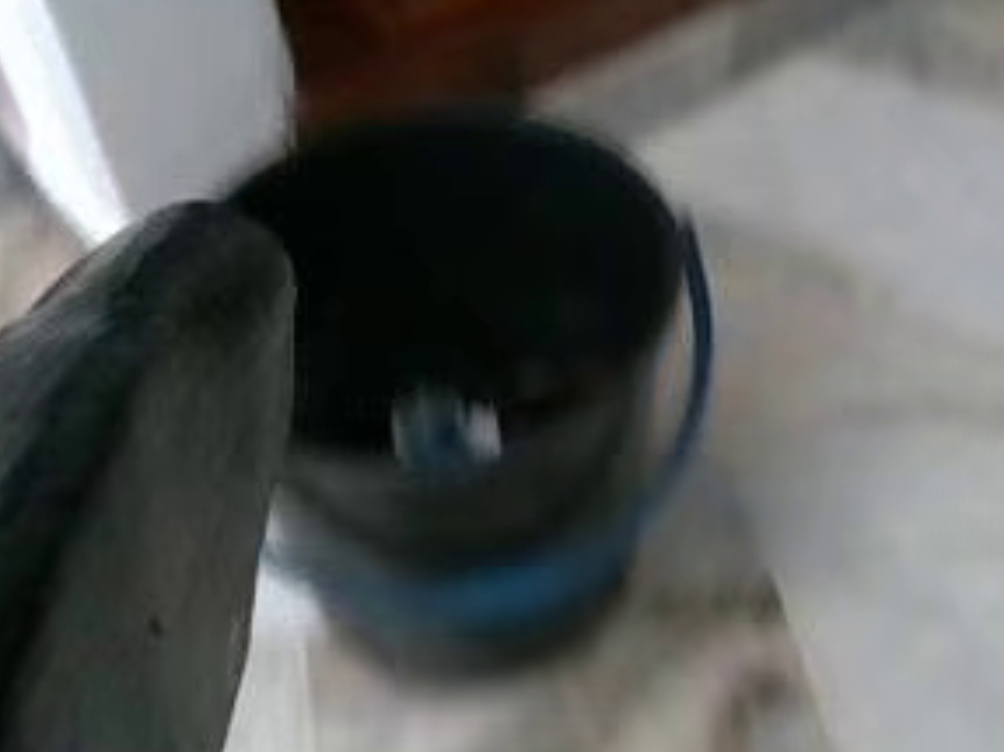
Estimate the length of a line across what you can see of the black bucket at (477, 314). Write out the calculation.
Actual size ≈ 34.2 cm
Endpoints: (456, 114), (515, 664)
Size in the image = √((515 - 456)² + (664 - 114)²) = 553 px
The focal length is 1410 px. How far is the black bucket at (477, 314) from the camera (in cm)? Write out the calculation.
Distance = focal length × actual size / size in the image = 1410 × 34.2 / 553 = 87.2 cm
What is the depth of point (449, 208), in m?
0.92
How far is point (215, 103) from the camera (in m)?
0.99
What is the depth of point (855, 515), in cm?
98.4
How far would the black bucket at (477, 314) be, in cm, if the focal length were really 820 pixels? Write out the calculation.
Distance = focal length × actual size / size in the image = 820 × 34.2 / 553 = 50.7 cm
